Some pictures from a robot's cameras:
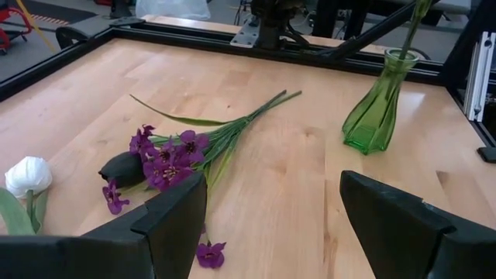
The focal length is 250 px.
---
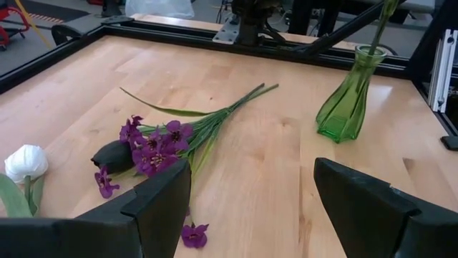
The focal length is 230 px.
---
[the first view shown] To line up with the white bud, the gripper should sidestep left.
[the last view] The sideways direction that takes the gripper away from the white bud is right.
